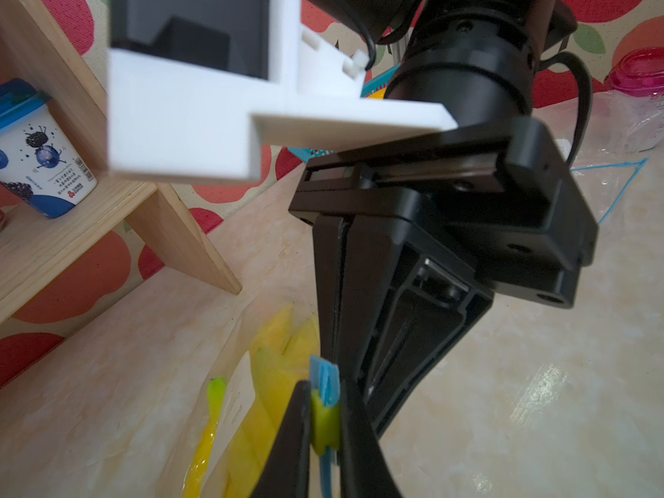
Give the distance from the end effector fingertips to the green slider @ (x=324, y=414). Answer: 1.8 centimetres
